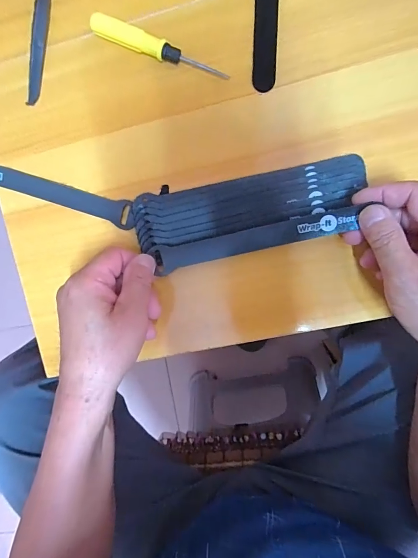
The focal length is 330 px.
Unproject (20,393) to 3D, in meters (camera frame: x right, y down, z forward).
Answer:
(-0.199, 0.122, 0.351)

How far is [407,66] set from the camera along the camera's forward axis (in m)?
0.27

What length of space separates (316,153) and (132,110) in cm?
17.1

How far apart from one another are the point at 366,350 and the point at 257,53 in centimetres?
30.8

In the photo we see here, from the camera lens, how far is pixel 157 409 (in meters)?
0.83

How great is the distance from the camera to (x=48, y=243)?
320 mm

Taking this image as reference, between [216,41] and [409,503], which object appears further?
[409,503]

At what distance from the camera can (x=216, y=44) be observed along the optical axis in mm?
278

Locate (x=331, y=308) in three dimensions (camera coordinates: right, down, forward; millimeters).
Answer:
(111, 27, 299)

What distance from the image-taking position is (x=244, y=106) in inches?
11.30

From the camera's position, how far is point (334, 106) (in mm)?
278

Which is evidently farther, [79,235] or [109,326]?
[79,235]

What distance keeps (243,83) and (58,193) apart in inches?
7.69

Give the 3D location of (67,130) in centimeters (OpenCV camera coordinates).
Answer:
(-13.2, -13.9, 31.0)

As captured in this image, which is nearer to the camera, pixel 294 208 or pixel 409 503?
pixel 294 208

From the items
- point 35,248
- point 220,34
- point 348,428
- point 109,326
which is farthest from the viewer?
point 348,428

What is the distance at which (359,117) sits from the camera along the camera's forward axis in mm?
277

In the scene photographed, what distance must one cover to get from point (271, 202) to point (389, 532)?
0.36 meters

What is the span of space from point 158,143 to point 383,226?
203mm

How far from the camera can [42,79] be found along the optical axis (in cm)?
30.0

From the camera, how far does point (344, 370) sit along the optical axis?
38.3 centimetres

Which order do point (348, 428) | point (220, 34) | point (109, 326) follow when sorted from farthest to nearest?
1. point (348, 428)
2. point (220, 34)
3. point (109, 326)

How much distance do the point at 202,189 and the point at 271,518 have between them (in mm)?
325
